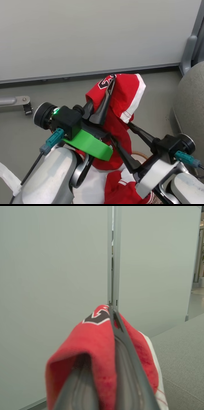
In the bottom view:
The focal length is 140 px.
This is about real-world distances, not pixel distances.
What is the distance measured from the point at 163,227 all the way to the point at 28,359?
113.9 cm

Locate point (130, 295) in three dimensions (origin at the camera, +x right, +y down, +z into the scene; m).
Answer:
(0.187, -0.076, 0.912)

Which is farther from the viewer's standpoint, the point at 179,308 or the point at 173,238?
the point at 179,308

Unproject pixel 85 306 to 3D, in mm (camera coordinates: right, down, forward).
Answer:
(-85, -7, 728)

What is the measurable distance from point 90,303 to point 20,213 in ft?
1.51

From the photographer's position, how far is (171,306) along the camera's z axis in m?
1.28

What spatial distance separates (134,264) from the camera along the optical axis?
0.86 m

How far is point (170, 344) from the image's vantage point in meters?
0.61

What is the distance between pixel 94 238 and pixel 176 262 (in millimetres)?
857

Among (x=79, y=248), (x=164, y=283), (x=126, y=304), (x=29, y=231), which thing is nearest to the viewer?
(x=29, y=231)

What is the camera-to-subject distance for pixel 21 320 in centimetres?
57.1

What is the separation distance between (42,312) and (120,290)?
17.78 inches

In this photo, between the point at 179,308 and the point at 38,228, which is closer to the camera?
the point at 38,228

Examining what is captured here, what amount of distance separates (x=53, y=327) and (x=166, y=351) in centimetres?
49.8

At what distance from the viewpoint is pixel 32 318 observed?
593 mm

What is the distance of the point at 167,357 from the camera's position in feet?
1.75

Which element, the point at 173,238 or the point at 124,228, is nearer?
the point at 124,228

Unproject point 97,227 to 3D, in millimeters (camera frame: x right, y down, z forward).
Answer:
(-18, -370, 645)

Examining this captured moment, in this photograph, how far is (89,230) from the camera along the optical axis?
62.1cm

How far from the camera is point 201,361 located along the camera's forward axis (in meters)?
0.49

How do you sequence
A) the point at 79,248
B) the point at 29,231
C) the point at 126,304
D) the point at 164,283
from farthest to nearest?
the point at 164,283 → the point at 126,304 → the point at 79,248 → the point at 29,231

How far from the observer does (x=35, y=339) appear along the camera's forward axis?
0.63 metres

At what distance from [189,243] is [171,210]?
0.44 m
